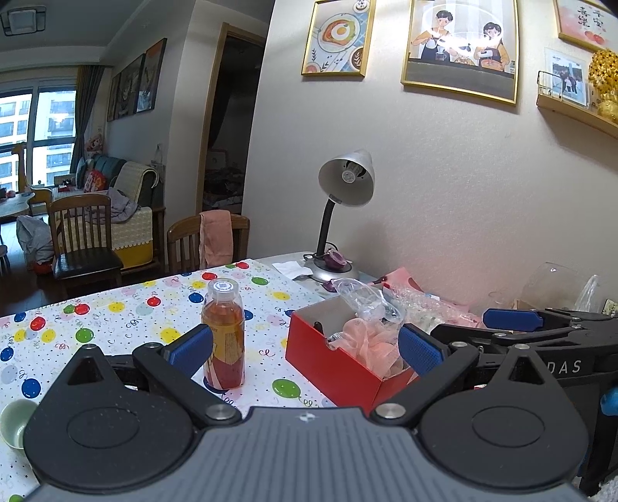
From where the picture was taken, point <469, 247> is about 75.4 cm away.
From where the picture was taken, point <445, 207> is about 78.1 cm away.
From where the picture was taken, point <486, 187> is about 68.6 cm away.
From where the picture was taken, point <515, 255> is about 66.0 cm away.
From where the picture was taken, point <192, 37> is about 154.3 cm away.
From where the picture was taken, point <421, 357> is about 10.5 cm away.
